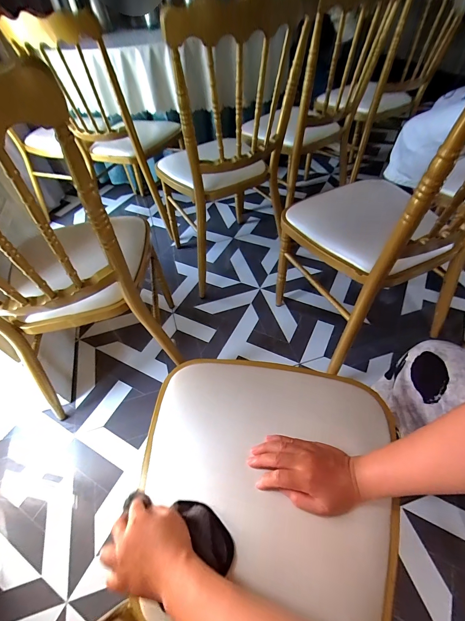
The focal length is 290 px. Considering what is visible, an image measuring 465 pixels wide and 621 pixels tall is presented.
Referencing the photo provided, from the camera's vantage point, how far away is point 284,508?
17.74 inches

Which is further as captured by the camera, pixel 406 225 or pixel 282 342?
pixel 282 342

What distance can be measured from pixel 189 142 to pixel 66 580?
120.1 cm

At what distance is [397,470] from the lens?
35.8 cm

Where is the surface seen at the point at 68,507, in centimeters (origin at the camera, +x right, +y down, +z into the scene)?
(-46.5, 55.8, 81.7)

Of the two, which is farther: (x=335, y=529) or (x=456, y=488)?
(x=335, y=529)

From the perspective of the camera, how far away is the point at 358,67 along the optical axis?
1.036 m

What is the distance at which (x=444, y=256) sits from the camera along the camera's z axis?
2.468 ft

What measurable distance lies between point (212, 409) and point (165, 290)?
75.1 cm

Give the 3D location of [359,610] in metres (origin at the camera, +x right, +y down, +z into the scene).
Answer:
(0.154, 0.362, 0.357)

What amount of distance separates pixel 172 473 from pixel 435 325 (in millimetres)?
980

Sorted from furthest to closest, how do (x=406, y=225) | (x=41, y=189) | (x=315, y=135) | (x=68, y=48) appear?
1. (x=41, y=189)
2. (x=315, y=135)
3. (x=68, y=48)
4. (x=406, y=225)

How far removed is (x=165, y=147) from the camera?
153.5 centimetres

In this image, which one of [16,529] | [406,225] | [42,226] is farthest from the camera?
[16,529]

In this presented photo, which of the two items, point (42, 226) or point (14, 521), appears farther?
point (14, 521)

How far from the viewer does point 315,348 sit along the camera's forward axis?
1.088 metres

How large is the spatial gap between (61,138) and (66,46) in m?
0.996

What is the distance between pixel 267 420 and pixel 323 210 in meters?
0.714

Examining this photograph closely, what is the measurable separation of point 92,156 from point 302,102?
3.244 ft

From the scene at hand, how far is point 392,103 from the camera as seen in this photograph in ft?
4.299

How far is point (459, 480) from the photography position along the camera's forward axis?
1.018ft

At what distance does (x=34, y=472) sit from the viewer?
130.8cm

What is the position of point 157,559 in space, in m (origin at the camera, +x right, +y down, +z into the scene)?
(-0.084, 0.280, 0.327)
